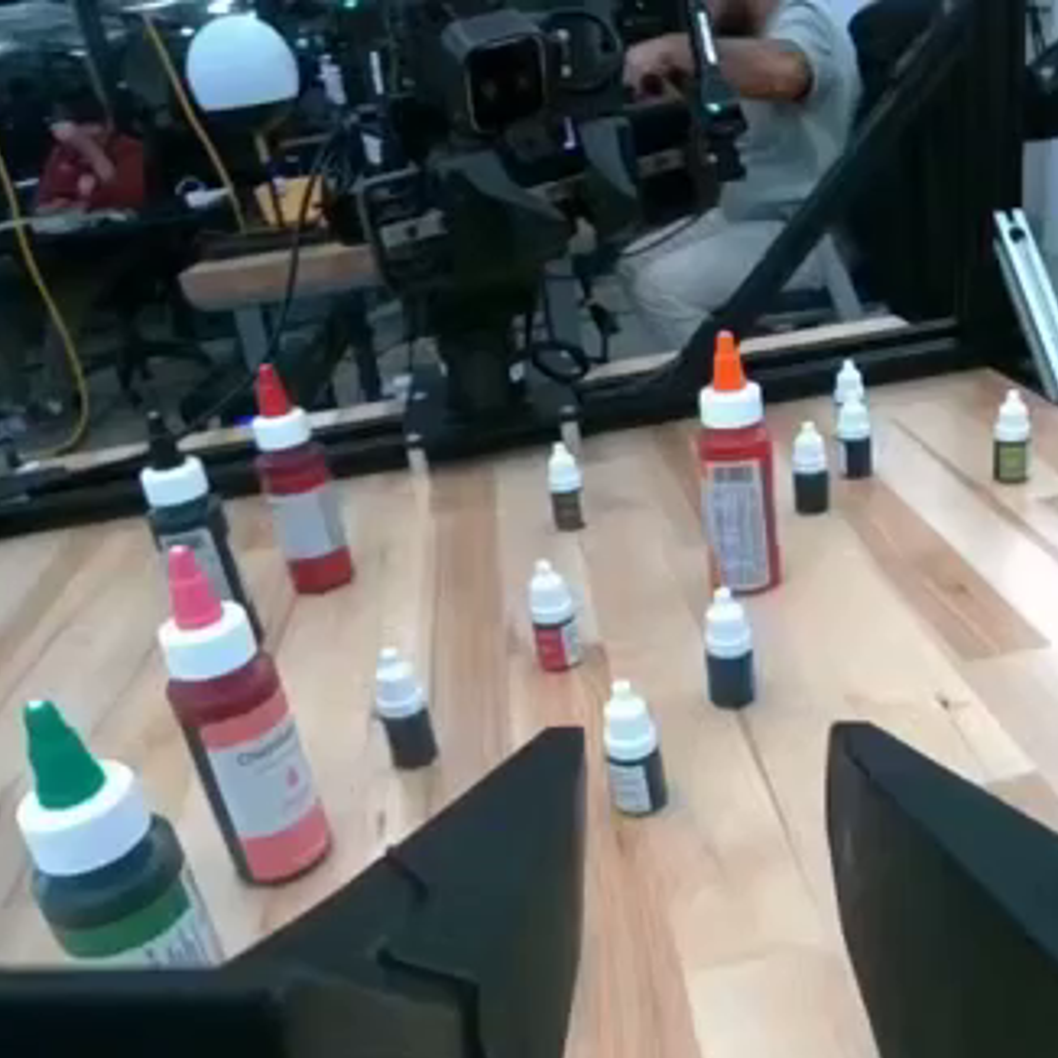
Of the small bottle at (115, 894) and the pink-labelled bottle at (225, 692), which is a longer way from the camera?

The pink-labelled bottle.

open gripper how much for the pink-labelled bottle at (225, 692)?

32 millimetres.

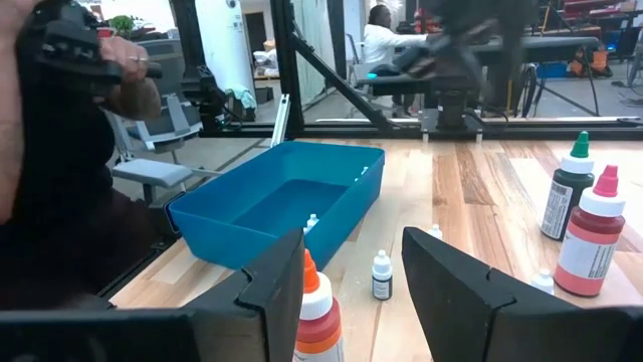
Of the red bottle at (597, 221) and the green cap at (579, 152), which is a longer way from the camera?

The green cap.

